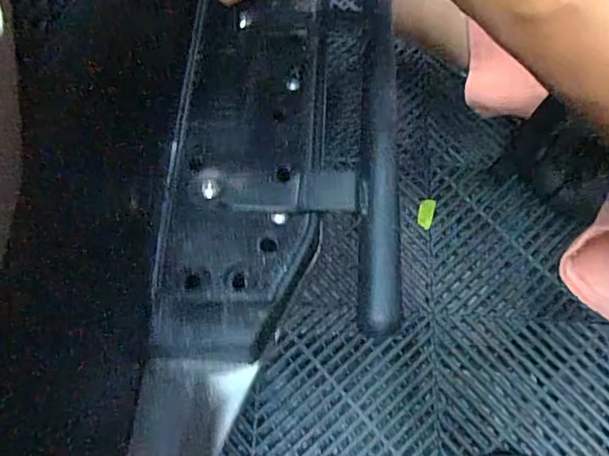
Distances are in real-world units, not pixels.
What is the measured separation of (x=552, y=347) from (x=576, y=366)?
0.03 meters

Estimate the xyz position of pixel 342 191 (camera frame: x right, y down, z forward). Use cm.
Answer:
(2.3, -2.3, 32.6)

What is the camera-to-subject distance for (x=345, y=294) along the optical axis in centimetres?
63.1

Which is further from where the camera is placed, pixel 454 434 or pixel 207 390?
pixel 454 434

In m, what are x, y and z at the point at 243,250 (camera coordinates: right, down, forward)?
(-0.037, 0.014, 0.309)

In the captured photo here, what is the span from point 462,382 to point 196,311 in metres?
0.42

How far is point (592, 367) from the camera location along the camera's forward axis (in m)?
0.60

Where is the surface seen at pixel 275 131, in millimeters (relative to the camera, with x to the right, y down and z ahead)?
(-22, -72, 390)

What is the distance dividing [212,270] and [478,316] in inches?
16.78

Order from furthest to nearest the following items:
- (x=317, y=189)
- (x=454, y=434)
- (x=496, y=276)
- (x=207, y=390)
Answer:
(x=496, y=276), (x=454, y=434), (x=317, y=189), (x=207, y=390)

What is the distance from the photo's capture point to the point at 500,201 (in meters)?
0.68

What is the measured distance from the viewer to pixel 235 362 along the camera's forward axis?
0.874ft

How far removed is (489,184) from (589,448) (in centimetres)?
32.2

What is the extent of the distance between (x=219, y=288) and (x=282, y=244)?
0.05 meters

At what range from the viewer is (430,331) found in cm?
61.9

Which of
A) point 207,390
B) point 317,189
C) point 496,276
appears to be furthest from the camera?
point 496,276

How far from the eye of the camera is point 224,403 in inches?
9.89

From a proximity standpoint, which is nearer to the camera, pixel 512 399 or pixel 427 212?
pixel 512 399

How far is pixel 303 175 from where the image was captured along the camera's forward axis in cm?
33.2

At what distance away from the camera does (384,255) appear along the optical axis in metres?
0.65

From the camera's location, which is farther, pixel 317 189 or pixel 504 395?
pixel 504 395

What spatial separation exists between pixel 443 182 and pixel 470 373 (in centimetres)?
24.0

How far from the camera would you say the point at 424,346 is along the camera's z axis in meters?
0.61
